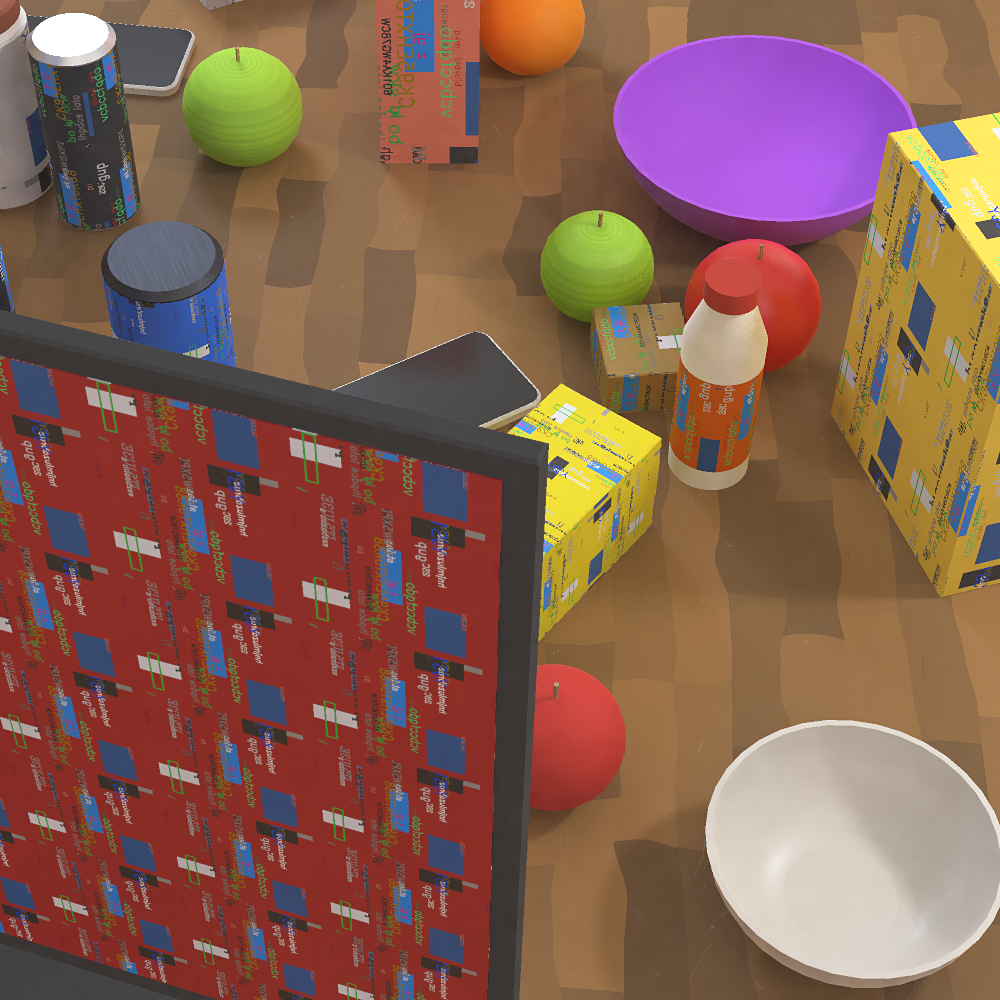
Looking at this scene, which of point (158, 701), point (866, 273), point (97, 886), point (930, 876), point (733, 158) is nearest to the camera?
point (158, 701)

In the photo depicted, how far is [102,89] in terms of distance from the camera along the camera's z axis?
3.856 ft

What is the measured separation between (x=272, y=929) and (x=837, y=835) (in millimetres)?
367

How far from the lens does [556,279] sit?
1169 mm

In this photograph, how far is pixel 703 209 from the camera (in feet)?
3.894

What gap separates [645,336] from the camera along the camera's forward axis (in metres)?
1.151

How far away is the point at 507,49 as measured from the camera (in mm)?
1336

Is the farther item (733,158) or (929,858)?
(733,158)

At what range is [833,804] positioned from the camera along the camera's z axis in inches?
37.62

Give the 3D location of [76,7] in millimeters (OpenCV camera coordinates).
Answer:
(-308, -359, 1421)

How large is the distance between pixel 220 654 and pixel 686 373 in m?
0.539

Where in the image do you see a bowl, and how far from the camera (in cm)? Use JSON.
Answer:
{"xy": [854, 853], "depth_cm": 94.7}

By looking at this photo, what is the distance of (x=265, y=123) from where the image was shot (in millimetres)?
1254

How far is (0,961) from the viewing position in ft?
2.930

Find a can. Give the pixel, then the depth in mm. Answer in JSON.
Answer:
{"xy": [84, 120], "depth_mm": 1184}

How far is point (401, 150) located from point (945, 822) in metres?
0.599

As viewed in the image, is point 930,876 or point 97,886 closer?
point 97,886

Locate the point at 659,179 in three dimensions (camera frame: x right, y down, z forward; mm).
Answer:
(104, -210, 1277)

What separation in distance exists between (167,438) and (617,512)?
1.830 feet
